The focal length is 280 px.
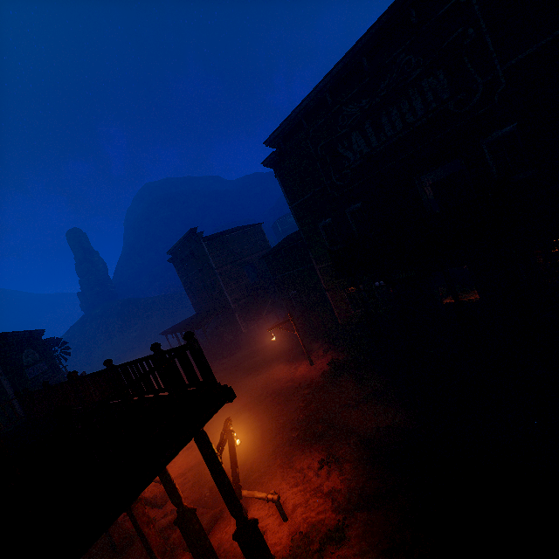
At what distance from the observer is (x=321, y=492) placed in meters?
7.89

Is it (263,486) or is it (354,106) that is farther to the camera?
(354,106)

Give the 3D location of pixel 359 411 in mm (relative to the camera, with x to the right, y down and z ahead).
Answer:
(3011, 4986, 10531)

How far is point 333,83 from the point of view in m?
12.2

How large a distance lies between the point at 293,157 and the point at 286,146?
0.71 meters

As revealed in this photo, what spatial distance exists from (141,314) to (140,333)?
4896 millimetres

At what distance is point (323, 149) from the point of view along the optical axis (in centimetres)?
1394

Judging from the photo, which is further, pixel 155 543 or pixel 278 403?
pixel 278 403

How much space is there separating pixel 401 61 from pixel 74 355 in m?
88.1

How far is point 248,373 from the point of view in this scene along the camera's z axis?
1962 cm

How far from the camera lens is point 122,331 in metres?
66.6

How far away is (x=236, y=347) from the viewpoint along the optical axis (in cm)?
2805

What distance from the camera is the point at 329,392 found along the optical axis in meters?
12.7

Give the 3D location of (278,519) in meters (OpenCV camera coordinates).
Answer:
(-0.04, 6.57, 7.66)

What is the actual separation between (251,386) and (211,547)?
1163cm

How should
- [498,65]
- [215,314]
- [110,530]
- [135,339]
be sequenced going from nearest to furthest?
[110,530]
[498,65]
[215,314]
[135,339]

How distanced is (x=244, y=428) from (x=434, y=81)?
15.9 meters

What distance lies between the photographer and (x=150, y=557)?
660 centimetres

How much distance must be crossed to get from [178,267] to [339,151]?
90.1 ft

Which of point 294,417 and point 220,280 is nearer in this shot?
point 294,417

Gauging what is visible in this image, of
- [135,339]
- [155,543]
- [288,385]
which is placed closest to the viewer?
[155,543]

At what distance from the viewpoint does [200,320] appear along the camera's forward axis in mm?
29156

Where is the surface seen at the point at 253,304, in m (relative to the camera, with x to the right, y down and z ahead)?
(-2.51, 2.43, 27.23)
